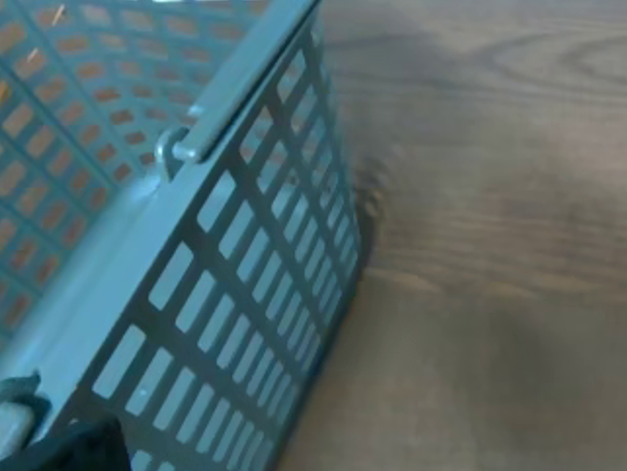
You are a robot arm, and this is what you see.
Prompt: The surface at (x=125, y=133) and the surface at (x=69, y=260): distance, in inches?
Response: 4.5

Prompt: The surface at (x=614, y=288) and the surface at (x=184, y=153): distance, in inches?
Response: 13.4

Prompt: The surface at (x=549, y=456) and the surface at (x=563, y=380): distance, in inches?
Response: 2.1

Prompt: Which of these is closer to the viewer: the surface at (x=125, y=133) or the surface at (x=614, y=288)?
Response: surface at (x=614, y=288)

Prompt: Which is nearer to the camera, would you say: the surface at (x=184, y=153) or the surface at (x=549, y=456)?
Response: surface at (x=184, y=153)

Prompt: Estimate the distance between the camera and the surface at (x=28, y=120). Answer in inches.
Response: 19.6

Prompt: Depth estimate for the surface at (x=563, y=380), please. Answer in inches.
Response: 16.3

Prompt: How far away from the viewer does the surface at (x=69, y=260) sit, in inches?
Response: 21.9

